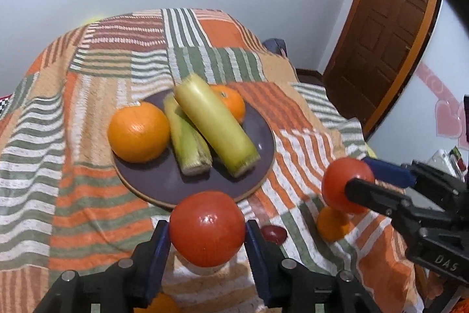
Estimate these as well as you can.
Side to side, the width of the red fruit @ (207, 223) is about 4.2cm.
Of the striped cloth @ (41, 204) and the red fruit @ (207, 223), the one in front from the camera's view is the red fruit.
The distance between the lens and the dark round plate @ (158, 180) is 19.6cm.
